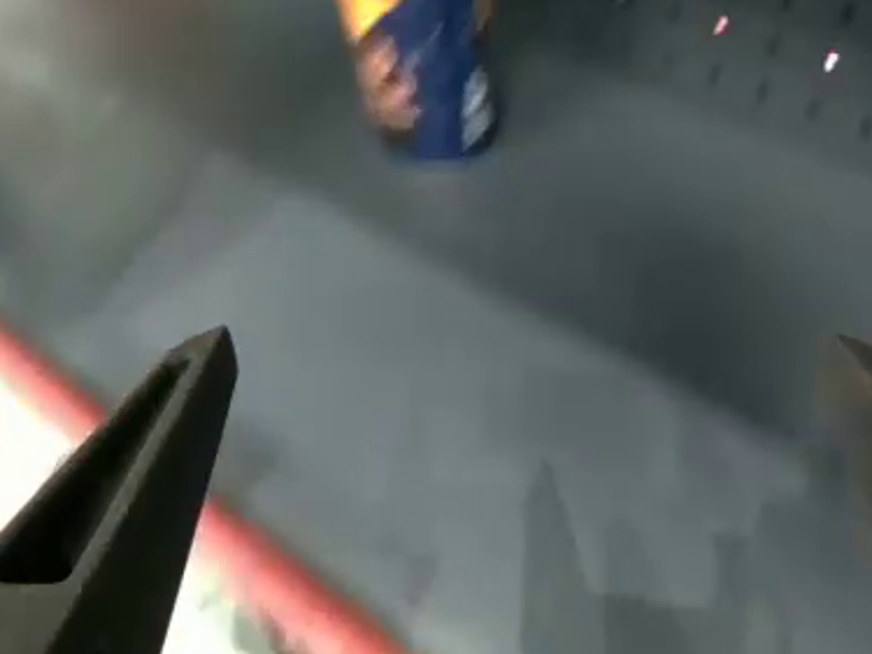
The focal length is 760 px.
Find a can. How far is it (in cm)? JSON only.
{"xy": [412, 3], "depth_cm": 30.3}
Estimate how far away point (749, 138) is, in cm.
38.3
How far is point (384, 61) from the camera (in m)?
0.329
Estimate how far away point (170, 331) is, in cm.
36.9
